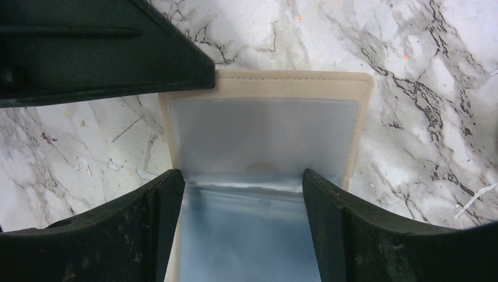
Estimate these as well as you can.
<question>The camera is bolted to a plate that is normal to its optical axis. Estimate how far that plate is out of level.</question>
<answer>About 11 deg</answer>
